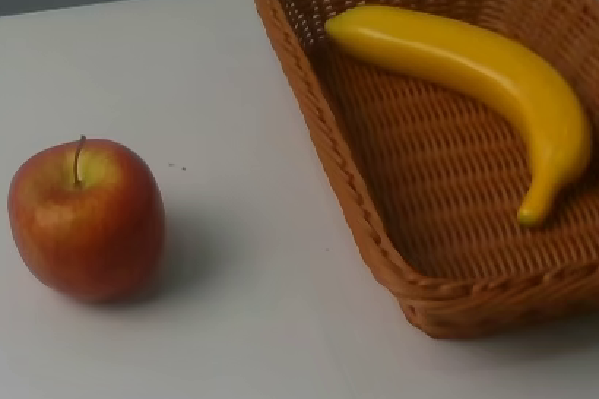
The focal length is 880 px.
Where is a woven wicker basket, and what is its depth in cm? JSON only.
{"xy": [450, 301], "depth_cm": 38.0}
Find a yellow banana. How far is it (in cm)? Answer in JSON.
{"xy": [479, 72], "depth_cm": 51.4}
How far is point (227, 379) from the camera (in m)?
0.433
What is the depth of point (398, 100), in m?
0.539
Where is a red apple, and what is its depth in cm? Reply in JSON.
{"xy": [86, 218], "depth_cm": 41.3}
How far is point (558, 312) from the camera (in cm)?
42.0
